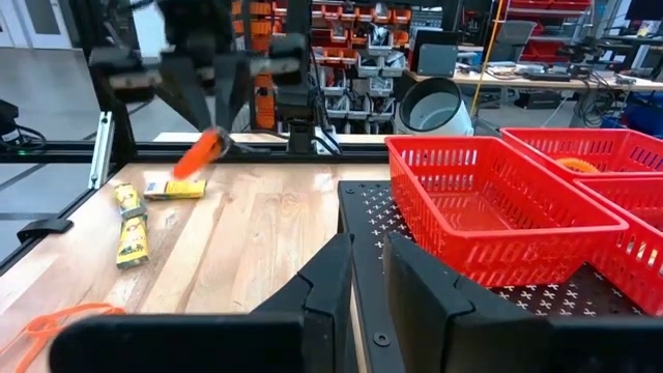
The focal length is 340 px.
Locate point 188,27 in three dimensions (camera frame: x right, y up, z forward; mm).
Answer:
(-126, 140, 291)

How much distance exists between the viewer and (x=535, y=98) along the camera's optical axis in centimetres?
387.9

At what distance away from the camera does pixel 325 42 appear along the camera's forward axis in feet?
7.301

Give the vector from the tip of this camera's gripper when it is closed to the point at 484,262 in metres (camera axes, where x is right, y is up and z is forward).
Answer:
(0.080, -0.026, 0.091)

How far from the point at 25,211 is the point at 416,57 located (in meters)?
2.584

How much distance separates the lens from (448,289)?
0.219 ft

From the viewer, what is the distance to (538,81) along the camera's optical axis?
2268 mm

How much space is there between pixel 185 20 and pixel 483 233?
0.946 feet

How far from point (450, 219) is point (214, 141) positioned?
0.701 feet

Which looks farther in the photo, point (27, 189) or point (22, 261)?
point (27, 189)

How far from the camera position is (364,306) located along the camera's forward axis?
20.8 cm

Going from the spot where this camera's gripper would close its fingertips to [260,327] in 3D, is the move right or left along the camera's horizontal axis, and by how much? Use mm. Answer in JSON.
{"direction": "left", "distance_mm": 18}

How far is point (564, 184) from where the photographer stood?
0.235 m

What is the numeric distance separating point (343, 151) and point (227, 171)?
25.1cm

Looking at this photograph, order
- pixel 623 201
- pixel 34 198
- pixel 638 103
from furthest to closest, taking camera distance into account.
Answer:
pixel 638 103, pixel 34 198, pixel 623 201

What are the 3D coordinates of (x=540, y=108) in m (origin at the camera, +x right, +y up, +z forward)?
(2.449, 0.941, 3.927)

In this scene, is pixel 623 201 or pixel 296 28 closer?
pixel 623 201

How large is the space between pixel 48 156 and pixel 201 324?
85.4cm

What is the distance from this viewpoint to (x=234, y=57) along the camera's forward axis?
11.42 inches

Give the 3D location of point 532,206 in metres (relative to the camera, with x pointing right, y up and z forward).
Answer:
(0.159, -0.015, 0.265)

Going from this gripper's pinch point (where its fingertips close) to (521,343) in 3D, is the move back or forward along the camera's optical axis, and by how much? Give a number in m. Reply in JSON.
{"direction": "back", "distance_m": 0.070}

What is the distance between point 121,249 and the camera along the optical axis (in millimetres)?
425

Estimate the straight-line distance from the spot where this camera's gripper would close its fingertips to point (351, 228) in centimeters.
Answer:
17.2

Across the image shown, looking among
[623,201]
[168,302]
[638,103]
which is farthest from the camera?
[638,103]

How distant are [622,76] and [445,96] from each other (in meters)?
2.848

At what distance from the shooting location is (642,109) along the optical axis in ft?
9.073

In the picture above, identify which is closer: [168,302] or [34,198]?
[168,302]
